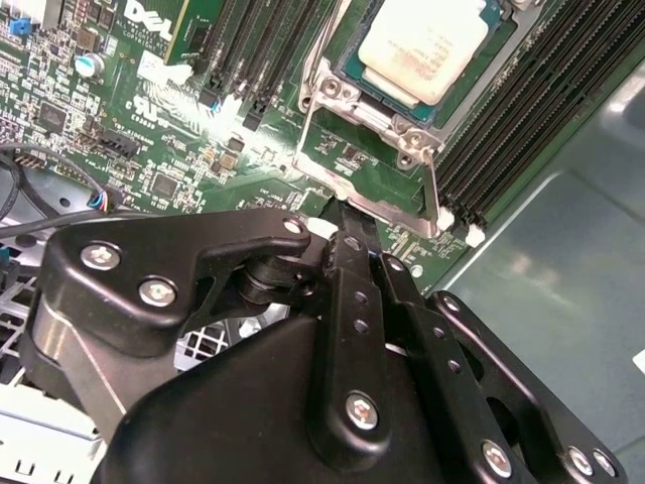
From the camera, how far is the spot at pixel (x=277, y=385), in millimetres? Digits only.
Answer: 67
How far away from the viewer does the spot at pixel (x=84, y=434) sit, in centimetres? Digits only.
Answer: 18.8
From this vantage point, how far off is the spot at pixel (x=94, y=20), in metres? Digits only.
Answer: 0.165
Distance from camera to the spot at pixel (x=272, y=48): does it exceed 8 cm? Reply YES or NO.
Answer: YES
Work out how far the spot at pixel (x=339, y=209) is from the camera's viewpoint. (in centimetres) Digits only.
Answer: 15.5
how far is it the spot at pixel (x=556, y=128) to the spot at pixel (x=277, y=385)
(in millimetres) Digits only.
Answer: 187
